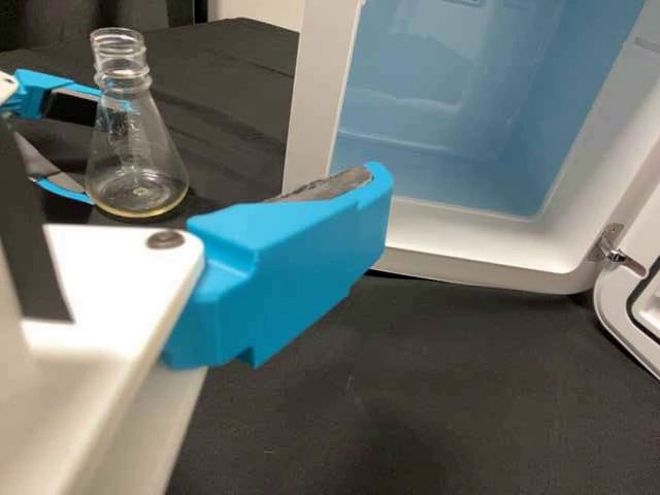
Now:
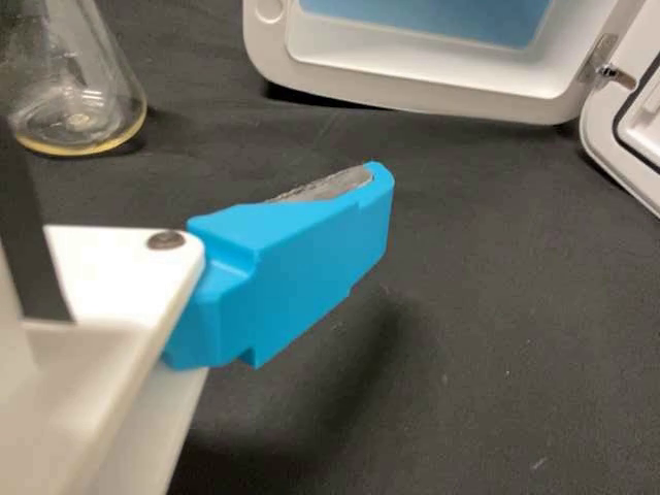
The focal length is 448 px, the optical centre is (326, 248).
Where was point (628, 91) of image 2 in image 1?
[639, 277]
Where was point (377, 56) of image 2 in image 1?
[402, 230]
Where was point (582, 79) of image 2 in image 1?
[592, 258]
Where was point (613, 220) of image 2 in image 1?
[636, 401]
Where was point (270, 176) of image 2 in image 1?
[308, 355]
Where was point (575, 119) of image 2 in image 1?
[589, 291]
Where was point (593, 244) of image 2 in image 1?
[621, 432]
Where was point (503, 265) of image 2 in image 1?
[539, 459]
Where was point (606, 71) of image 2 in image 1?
[616, 256]
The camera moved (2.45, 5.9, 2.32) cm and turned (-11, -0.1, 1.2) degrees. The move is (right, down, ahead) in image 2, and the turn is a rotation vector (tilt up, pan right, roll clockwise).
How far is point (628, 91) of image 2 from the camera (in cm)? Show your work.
In image 1: (639, 277)
Lens distortion: small
Corrected for the turn = (639, 277) rotated by (11, 0.1, -1.2) degrees = (642, 184)
Parallax in y = 184 - 91 = 93 px
Pixels from centre = 184 - 248 = -64 px
Depth = (focal length * move down - pixels from centre * move ahead) / parallax = (448 * 5.9 - (-64) * 2.32) / 93 = (2643.2 - (-148.48)) / 93 = 2791.68 / 93 = 30.0 cm
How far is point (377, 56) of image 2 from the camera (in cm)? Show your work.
In image 1: (402, 230)
Lens distortion: small
Corrected for the turn = (402, 230) rotated by (11, 0.1, -1.2) degrees = (404, 140)
Parallax in y = 140 - 56 = 84 px
Pixels from centre = 140 - 248 = -108 px
Depth = (focal length * move down - pixels from centre * move ahead) / parallax = (448 * 5.9 - (-108) * 2.32) / 84 = (2643.2 - (-250.56)) / 84 = 2893.76 / 84 = 34.4 cm
